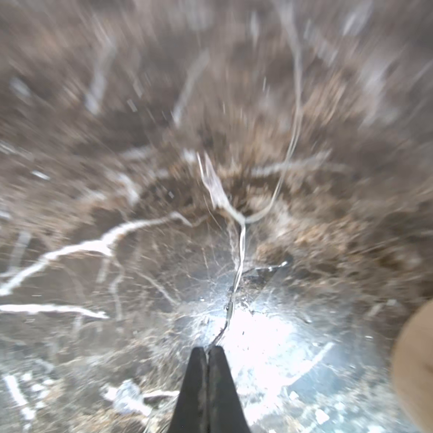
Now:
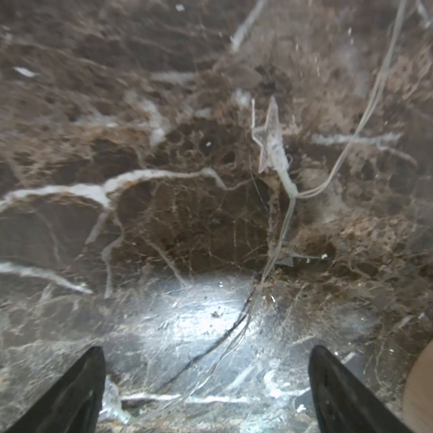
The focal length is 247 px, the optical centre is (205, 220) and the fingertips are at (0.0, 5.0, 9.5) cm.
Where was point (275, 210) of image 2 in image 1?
[234, 234]
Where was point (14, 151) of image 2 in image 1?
[43, 228]
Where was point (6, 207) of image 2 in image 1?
[46, 267]
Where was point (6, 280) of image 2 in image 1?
[52, 316]
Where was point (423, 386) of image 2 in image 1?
[403, 367]
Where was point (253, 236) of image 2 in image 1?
[220, 257]
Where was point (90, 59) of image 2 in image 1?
[80, 157]
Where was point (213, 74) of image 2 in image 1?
[164, 144]
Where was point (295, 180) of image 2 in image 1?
[244, 208]
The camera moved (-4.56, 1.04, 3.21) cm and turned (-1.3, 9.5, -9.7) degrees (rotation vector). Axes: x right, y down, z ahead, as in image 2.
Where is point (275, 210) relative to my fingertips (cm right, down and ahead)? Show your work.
Same point in image 1: (234, 234)
Lens distortion: small
With the camera's turn undone = (234, 234) rotated by (1.3, -9.5, 9.7) degrees = (191, 230)
Shift in x = 191 - 275 = -84 px
Pixels from centre = 191 - 205 = -14 px
Depth = (focal length * move right - pixels from centre * move ahead) / shift = (247 * (-4.56) - (-14) * 3.21) / (-84) = (-1126.32 - (-44.94)) / (-84) = -1081.38 / (-84) = 12.9 cm
Right of the camera = (x - centre x) * depth / focal length = (275 - 205) * 12.9 / 247 = 3.7 cm
Down from the camera = (y - centre y) * depth / focal length = (210 - 220) * 12.9 / 247 = -0.5 cm
Offset = (right, down, depth) - fingertips = (3.7, -0.5, 12.9) - (0.0, 5.0, 9.5) = (3.7, -5.5, 3.4) cm
Would closing now pinch that exact spot? no
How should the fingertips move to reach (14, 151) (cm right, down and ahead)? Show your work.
Same point in image 1: (43, 228)
Lens distortion: small, but non-square pixels can throw off triangulation
Depth by eye ≈ 11.2 cm
Right of the camera = (x - centre x) * depth / focal length = (14 - 205) * 11.2 / 247 = -8.7 cm
Down from the camera = (y - centre y) * depth / focal length = (151 - 220) * 11.2 / 247 = -3.1 cm
Offset = (right, down, depth) - fingertips = (-8.7, -3.1, 11.2) - (0.0, 5.0, 9.5) = (-8.7, -8.1, 1.7) cm
Would closing now pinch that exact spot? no
